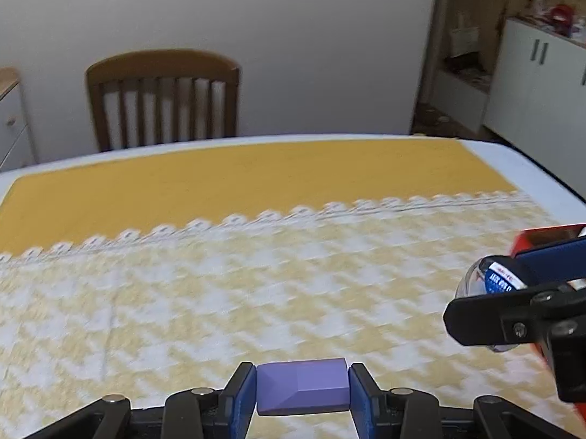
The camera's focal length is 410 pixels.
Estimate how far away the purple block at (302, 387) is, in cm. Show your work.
Actual size ≈ 2.0 cm
Edge pixels: (300, 360), (304, 414)
Apparent size = √((304 - 300)² + (414 - 360)²) = 54 px
Distance from the camera = focal length · actual size / apparent size = 410 · 2.0 / 54 = 15.2 cm
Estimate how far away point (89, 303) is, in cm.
29.6
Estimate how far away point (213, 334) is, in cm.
28.9
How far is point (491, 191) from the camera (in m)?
0.492
